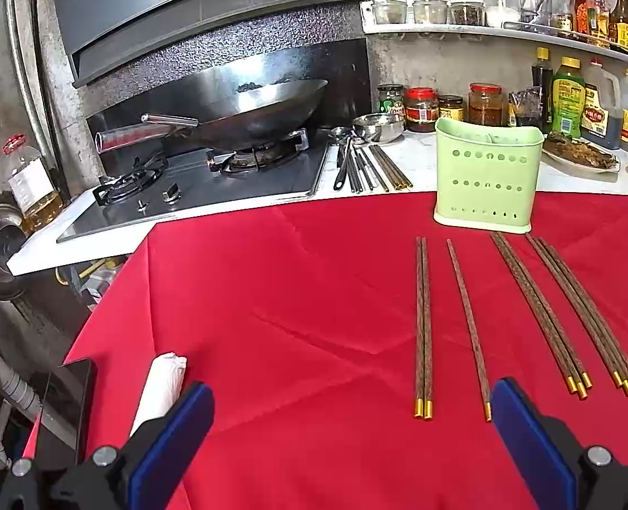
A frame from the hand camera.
> farther from camera: the spot at pixel (186, 296) or the spot at pixel (407, 185)?
the spot at pixel (407, 185)
> What depth does the camera see the spot at pixel (489, 207) at?
around 41.1 centimeters
> Which has the lower depth value, the spot at pixel (426, 482) or the spot at pixel (616, 341)?
the spot at pixel (426, 482)
> How much farther from the camera is the spot at pixel (100, 328) than the spot at pixel (465, 470)?
around 21.0 centimeters
